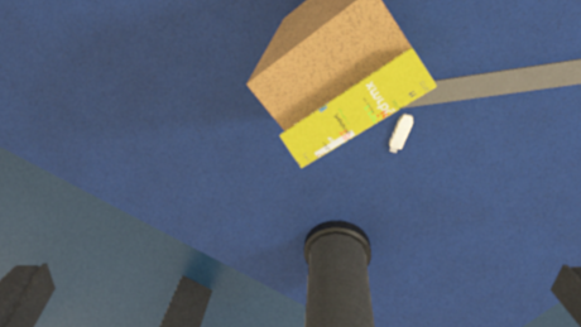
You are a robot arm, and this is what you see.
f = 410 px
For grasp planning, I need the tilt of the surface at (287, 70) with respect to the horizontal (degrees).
0
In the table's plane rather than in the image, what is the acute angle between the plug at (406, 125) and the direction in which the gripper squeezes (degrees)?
78
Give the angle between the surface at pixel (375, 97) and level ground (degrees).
16
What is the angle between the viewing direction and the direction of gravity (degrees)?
29
